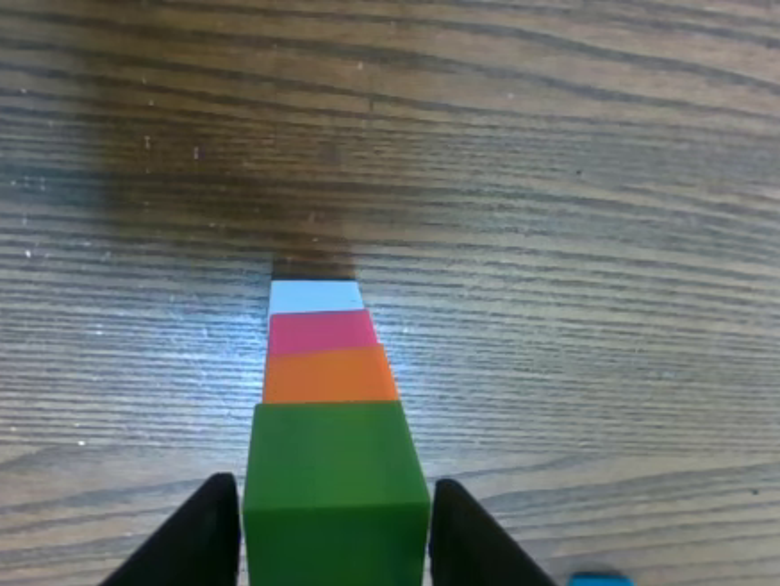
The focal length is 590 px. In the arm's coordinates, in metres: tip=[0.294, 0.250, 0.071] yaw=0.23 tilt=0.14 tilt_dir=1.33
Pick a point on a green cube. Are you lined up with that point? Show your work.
Green cube: at (336, 497)
Spot straight below the gripper: (332, 507)
Offset right in the image ≈ 0.000 m
Offset up in the image ≈ 0.012 m
Image right, in the arm's axes = (cos(yaw), sin(yaw)) = (cos(0.23), sin(0.23)) = (0.974, 0.228)
Image up, in the arm's axes = (-sin(yaw), cos(yaw)) = (-0.228, 0.974)
Move = offset right × image right + offset up × image up = 0.000 × (0.974, 0.228) + 0.012 × (-0.228, 0.974) = (-0.003, 0.012) m
Goal = tip + move = (0.294, 0.250) + (-0.003, 0.012) = (0.291, 0.262) m
Length of the move = √((-0.003)² + 0.012²) = 0.012 m
Lined up (within 0.02 m)? 0.012 < 0.02, so yes
